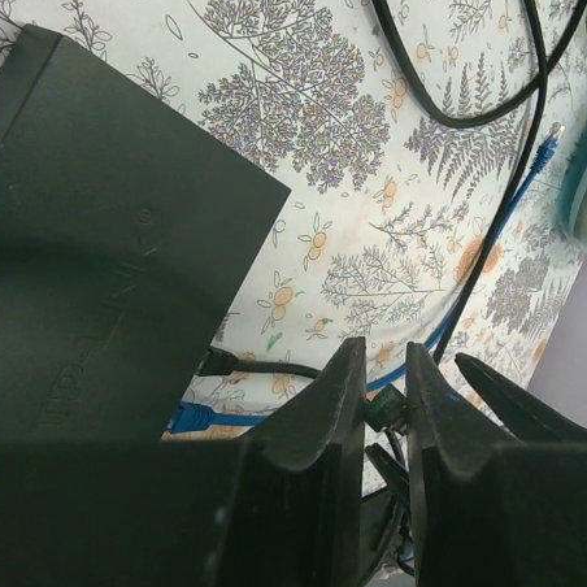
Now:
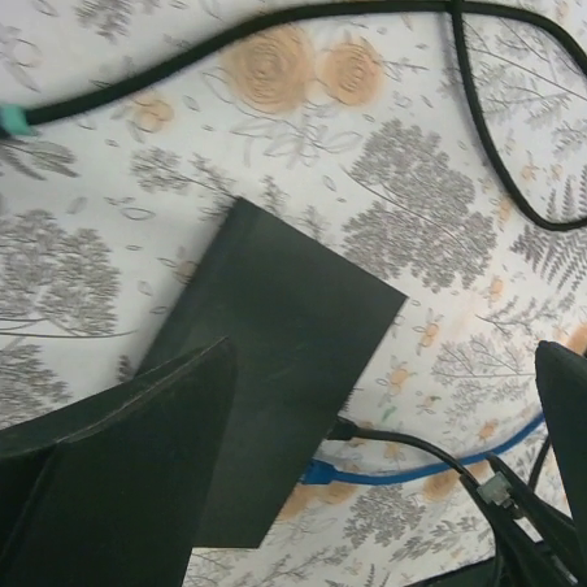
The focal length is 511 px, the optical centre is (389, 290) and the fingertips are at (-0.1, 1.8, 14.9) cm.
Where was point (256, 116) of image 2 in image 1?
out of view
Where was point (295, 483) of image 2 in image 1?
[162, 433]
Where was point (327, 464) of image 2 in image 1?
[203, 406]
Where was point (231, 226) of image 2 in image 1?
[15, 71]
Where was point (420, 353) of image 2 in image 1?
[307, 268]
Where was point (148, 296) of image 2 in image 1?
out of view
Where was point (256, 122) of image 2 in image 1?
out of view
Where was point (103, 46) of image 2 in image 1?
out of view
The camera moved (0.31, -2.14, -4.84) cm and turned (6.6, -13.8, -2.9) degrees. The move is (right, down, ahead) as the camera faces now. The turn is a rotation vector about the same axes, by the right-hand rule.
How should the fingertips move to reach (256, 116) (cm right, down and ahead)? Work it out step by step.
In image 1: out of view, so can't triangulate
Depth by eye ≈ 21.5 cm
Right of the camera = (x - centre x) * depth / focal length = (256 - 389) * 21.5 / 511 = -5.6 cm
Down from the camera = (y - centre y) * depth / focal length = (116 - 290) * 21.5 / 511 = -7.3 cm
Offset = (right, down, depth) - fingertips = (-5.6, -7.3, 21.5) - (-0.1, 1.8, 14.9) = (-5.5, -9.1, 6.6) cm
Between the fingers? no
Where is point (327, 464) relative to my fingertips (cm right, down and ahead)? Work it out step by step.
In image 1: (203, 406)
Lens distortion: small
Without the rotation = (203, 406) rotated by (-6.6, 13.8, 2.9) degrees = (323, 455)
Parallax in y = 455 - 464 = -9 px, too small to triangulate
Depth by eye ≈ 30.0 cm
Right of the camera = (x - centre x) * depth / focal length = (327 - 389) * 30.0 / 511 = -3.6 cm
Down from the camera = (y - centre y) * depth / focal length = (464 - 290) * 30.0 / 511 = 10.2 cm
Offset = (right, down, depth) - fingertips = (-3.6, 10.2, 30.0) - (-0.1, 1.8, 14.9) = (-3.5, 8.4, 15.1) cm
Between the fingers? no
